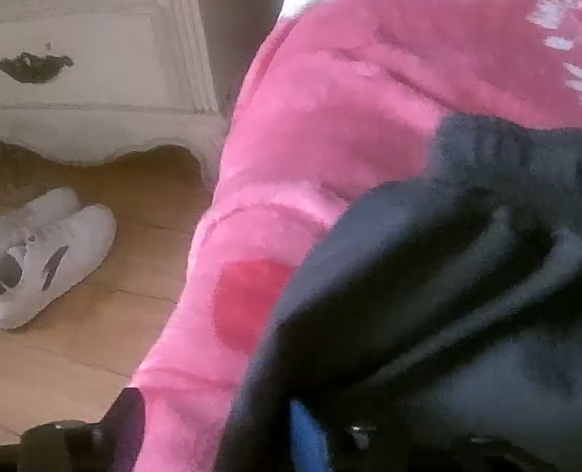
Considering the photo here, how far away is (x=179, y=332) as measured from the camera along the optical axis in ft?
0.680

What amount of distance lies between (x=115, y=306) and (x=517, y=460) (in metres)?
0.750

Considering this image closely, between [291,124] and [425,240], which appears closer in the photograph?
[425,240]

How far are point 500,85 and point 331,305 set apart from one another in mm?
183

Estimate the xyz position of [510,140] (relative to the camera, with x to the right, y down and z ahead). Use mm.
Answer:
(78, -34, 182)

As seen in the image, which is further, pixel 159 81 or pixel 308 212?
pixel 159 81

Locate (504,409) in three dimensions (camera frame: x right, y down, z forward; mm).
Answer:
(62, 48, 142)

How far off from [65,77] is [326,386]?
725 mm

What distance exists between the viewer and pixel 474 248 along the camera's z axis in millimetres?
157

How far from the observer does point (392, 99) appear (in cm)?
26.0

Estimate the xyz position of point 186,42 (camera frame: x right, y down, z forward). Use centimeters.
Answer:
(-12.6, -24.8, 65.8)

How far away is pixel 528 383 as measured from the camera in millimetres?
144

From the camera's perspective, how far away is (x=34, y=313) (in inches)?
29.44

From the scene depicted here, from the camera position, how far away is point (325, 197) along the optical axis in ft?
0.732

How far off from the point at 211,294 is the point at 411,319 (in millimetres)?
87

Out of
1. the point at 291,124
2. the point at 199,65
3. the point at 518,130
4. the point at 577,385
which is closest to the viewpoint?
the point at 577,385

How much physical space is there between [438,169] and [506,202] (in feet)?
0.089

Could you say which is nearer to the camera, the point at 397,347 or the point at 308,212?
the point at 397,347

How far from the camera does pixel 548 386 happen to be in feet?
0.470

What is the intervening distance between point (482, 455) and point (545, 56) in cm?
28.1

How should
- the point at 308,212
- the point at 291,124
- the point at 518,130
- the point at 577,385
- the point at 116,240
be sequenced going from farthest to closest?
the point at 116,240 → the point at 291,124 → the point at 308,212 → the point at 518,130 → the point at 577,385

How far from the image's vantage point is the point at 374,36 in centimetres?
30.1

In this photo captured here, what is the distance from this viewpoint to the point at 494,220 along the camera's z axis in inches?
6.35
